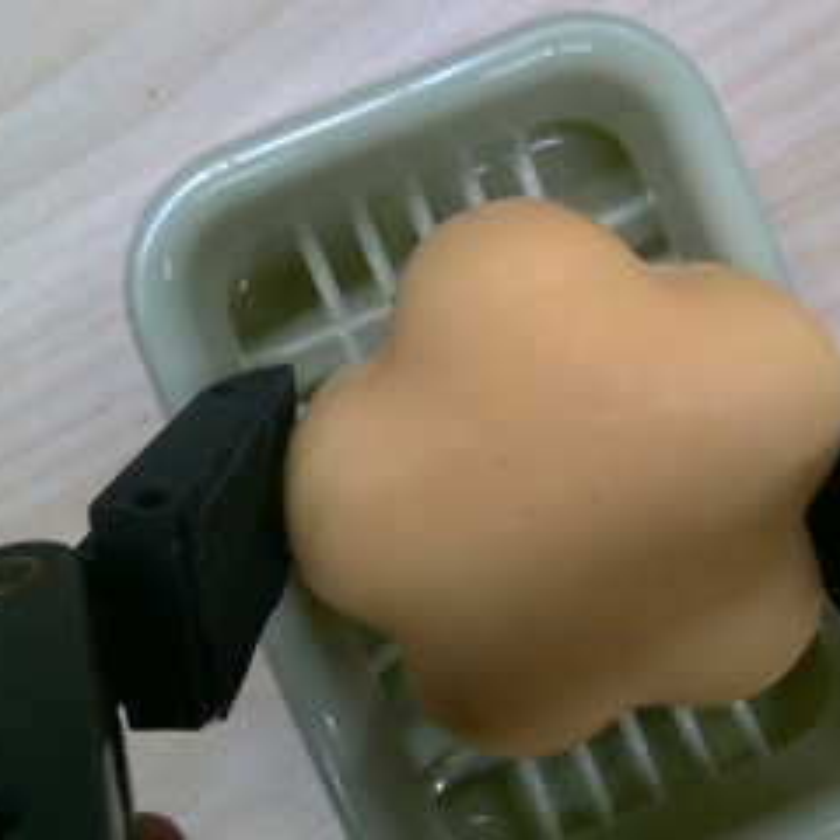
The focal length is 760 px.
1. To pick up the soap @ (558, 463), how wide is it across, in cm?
6 cm
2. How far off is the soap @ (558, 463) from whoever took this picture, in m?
0.08 m
